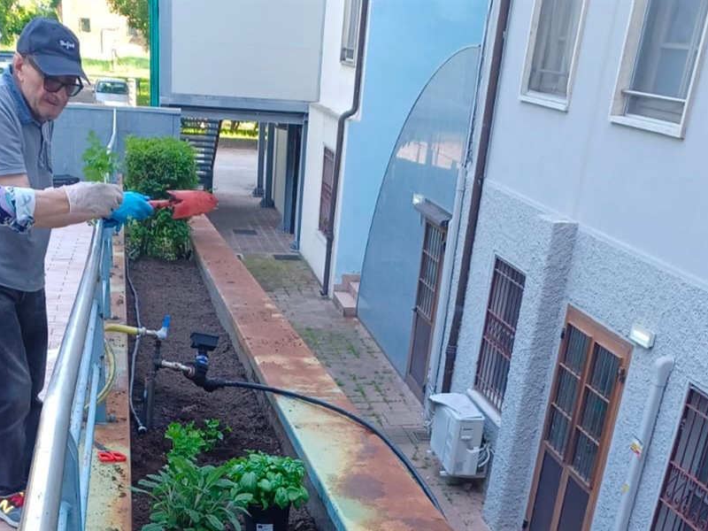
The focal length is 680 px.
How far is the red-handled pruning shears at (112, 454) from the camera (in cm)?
259.8
